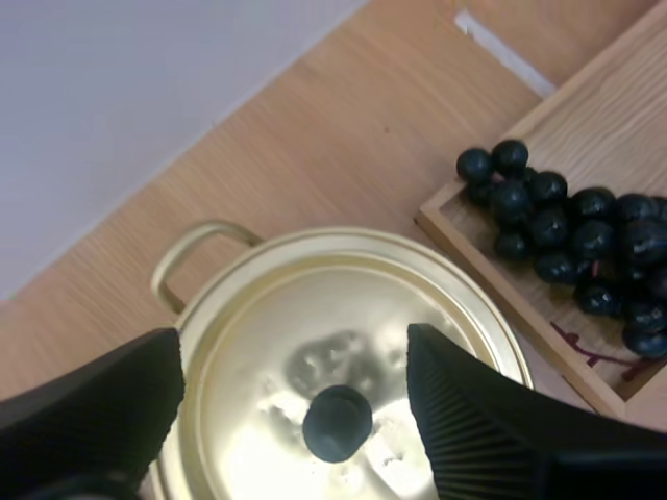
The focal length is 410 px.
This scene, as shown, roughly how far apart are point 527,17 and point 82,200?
335 millimetres

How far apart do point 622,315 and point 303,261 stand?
6.69 inches

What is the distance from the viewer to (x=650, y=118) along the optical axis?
0.855 ft

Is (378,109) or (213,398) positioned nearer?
(213,398)

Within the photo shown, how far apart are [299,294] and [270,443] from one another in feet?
0.220

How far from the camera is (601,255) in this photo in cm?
20.8

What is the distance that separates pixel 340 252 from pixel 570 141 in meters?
0.180

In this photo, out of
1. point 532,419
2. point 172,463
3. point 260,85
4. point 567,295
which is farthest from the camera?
point 260,85

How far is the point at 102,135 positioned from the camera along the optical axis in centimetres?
23.5

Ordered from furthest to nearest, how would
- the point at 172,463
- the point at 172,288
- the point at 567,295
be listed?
the point at 172,288 → the point at 567,295 → the point at 172,463

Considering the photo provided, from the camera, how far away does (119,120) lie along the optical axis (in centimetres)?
23.5

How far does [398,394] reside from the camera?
17.6 centimetres

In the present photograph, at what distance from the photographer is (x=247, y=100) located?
29.7cm

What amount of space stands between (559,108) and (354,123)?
0.440ft

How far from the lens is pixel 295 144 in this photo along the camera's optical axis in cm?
28.7

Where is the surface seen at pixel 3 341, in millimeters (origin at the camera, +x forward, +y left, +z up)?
(275, 231, -63)

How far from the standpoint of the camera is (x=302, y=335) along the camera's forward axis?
0.186 m

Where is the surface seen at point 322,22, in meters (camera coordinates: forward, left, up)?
(0.293, 0.013, 0.165)

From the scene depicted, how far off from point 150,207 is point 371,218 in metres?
0.156

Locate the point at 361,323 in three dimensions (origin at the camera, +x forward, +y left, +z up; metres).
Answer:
(0.186, -0.009, -0.034)

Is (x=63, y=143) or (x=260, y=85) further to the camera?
(x=260, y=85)

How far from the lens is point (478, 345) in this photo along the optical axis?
0.599 feet

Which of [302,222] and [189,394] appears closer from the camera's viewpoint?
[189,394]
